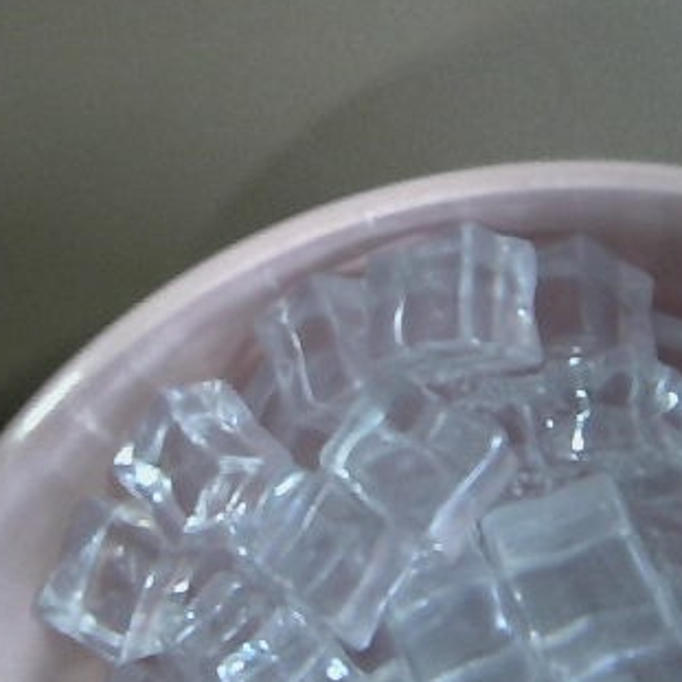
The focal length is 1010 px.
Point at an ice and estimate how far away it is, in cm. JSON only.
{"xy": [422, 461], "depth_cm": 17.1}
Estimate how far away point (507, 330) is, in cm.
17.5
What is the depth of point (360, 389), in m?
0.173
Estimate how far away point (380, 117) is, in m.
0.229
